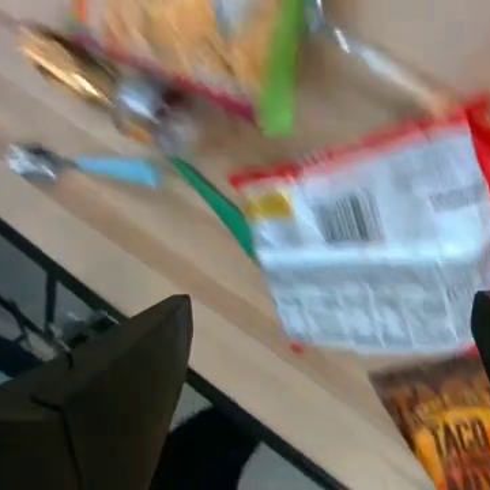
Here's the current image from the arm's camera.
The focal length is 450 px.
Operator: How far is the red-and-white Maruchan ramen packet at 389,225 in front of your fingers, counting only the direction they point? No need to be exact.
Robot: roughly 8 cm
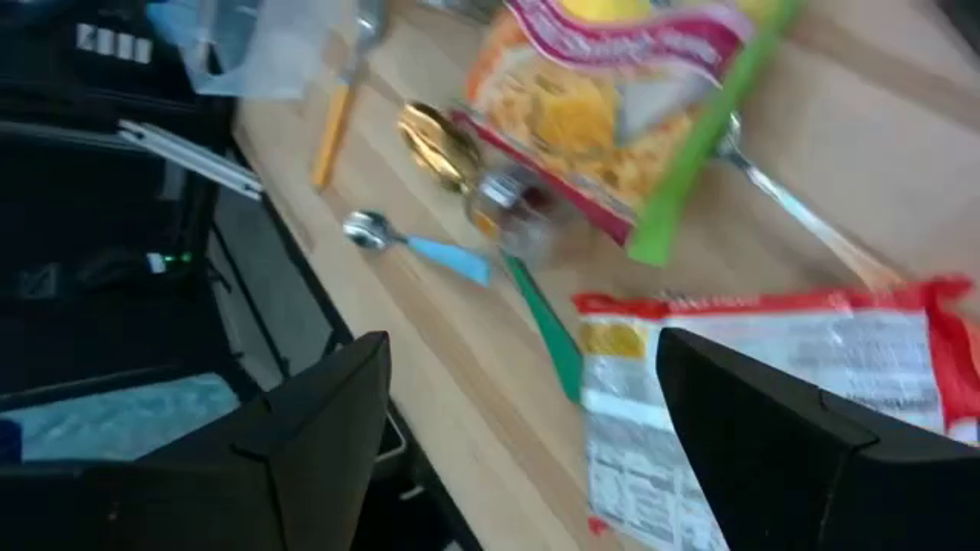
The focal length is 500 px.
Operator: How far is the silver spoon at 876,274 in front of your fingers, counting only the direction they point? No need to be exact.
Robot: roughly 7 cm
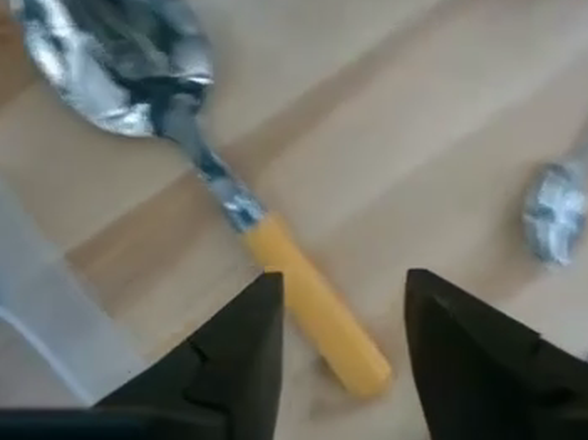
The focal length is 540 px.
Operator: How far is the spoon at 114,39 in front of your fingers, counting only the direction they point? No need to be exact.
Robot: roughly 5 cm
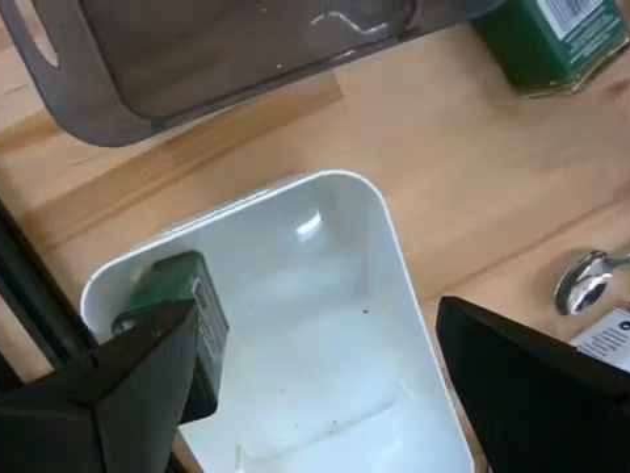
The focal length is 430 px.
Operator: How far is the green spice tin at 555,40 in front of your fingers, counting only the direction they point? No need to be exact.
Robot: roughly 14 cm
